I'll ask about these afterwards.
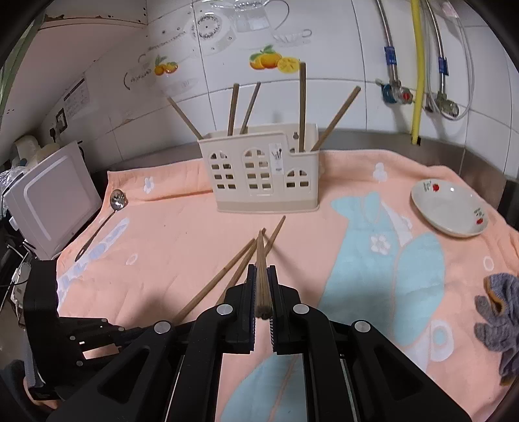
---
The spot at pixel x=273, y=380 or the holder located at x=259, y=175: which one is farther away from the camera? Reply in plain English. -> The holder located at x=259, y=175, it's more distant.
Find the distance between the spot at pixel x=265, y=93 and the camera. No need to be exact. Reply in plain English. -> Somewhere near 360 millimeters.
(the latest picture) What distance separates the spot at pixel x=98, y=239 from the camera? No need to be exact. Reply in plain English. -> It's 370 millimeters away.
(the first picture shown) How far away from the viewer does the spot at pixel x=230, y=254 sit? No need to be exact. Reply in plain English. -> I'd estimate 283 millimeters.
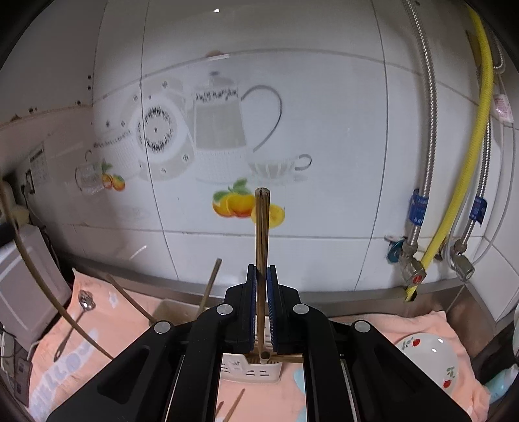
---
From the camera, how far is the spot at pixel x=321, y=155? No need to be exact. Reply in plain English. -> Its depth is about 229 millimeters.
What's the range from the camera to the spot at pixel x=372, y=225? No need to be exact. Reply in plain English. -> The camera is 255 millimeters from the spot at pixel x=372, y=225.
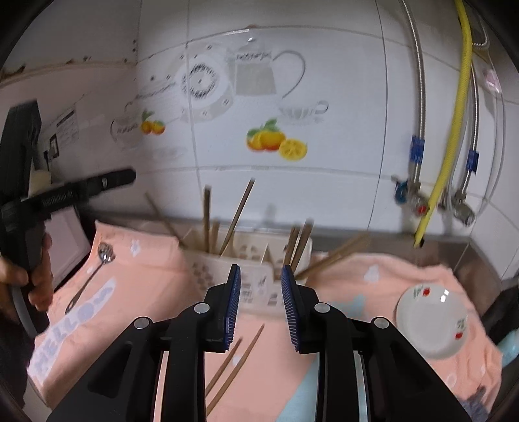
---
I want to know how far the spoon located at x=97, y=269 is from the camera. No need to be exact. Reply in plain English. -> The camera is 411 millimeters from the spoon located at x=97, y=269.
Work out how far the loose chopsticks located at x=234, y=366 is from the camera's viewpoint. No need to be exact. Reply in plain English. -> Around 235 millimeters.
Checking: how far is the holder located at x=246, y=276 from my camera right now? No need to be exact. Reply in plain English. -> It's about 266 millimeters away.
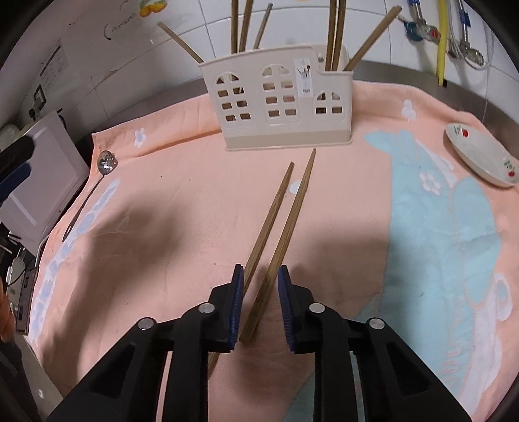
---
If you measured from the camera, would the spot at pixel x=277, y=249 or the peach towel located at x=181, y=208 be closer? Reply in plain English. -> The nearer one is the spot at pixel x=277, y=249.
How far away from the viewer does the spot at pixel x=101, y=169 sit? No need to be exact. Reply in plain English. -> Depth: 384 millimeters.
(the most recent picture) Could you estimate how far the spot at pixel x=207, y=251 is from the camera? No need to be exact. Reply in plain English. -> 175 millimeters from the camera.
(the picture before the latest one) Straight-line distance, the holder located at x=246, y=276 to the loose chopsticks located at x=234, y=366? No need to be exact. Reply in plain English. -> roughly 151 millimeters
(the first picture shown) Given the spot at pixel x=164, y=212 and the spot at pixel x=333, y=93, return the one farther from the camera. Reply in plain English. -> The spot at pixel x=164, y=212 is the farther one.
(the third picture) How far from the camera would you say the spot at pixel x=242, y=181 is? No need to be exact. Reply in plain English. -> I'd say 356 millimeters.
